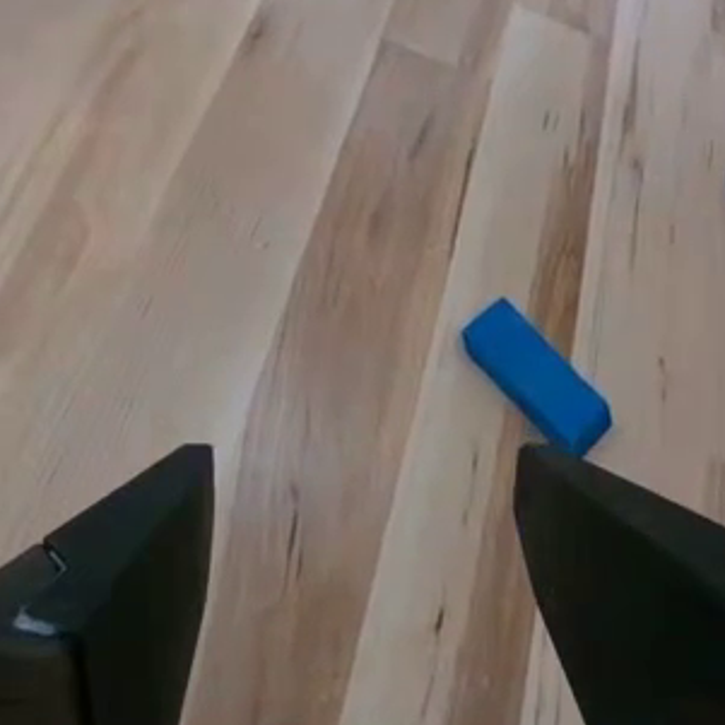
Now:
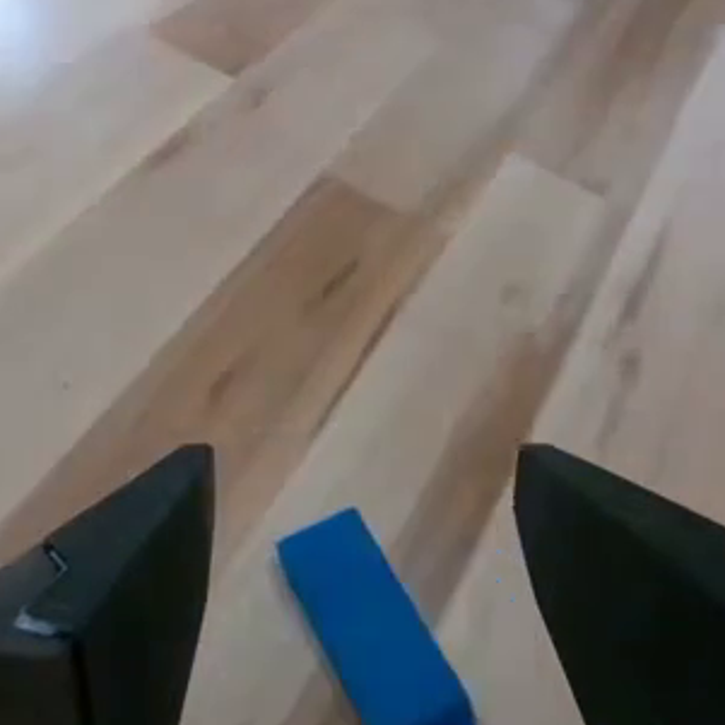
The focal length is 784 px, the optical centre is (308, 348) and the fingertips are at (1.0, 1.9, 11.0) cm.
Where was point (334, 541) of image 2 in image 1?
[498, 322]
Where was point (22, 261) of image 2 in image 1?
[184, 149]
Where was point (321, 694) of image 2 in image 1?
[513, 425]
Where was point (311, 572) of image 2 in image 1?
[490, 346]
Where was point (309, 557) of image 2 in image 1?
[486, 336]
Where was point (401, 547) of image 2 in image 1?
[531, 320]
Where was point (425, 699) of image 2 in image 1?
[581, 410]
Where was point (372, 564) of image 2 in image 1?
[527, 333]
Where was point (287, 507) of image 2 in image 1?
[452, 308]
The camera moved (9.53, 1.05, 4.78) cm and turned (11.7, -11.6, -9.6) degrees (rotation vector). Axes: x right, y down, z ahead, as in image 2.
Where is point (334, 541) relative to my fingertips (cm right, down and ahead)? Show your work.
In image 1: (498, 322)
Lens distortion: small
Without the rotation = (498, 322) rotated by (-11.7, 11.6, 9.6) degrees = (670, 537)
Disparity in x = 670 - 334 = 336 px
Pixels from centre = 670 - 308 = 362 px
Depth = (focal length * move right - pixels from centre * move ahead) / disparity = (784 * 9.53 - 362 * 4.78) / 336 = (7471.52 - 1730.36) / 336 = 5741.16 / 336 = 17.1 cm
Right of the camera = (x - centre x) * depth / focal length = (334 - 308) * 17.1 / 784 = 0.6 cm
Down from the camera = (y - centre y) * depth / focal length = (541 - 348) * 17.1 / 784 = 4.2 cm
Offset = (right, down, depth) - fingertips = (0.6, 4.2, 17.1) - (1.0, 1.9, 11.0) = (-0.4, 2.3, 6.1) cm
Between the fingers? no
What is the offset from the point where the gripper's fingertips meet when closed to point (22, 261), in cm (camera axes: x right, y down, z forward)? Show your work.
In image 1: (184, 149)
Lens distortion: small
Without the rotation = (184, 149) rotated by (-11.7, 11.6, 9.6) degrees = (365, 310)
Disparity in x = 365 - 22 = 343 px
Pixels from centre = 365 - 308 = 57 px
Depth = (focal length * move right - pixels from centre * move ahead) / disparity = (784 * 9.53 - 57 * 4.78) / 343 = (7471.52 - 272.46) / 343 = 7199.06 / 343 = 21.0 cm
Right of the camera = (x - centre x) * depth / focal length = (22 - 308) * 21.0 / 784 = -7.7 cm
Down from the camera = (y - centre y) * depth / focal length = (261 - 348) * 21.0 / 784 = -2.3 cm
Offset = (right, down, depth) - fingertips = (-7.7, -2.3, 21.0) - (1.0, 1.9, 11.0) = (-8.7, -4.2, 10.0) cm
Between the fingers? no
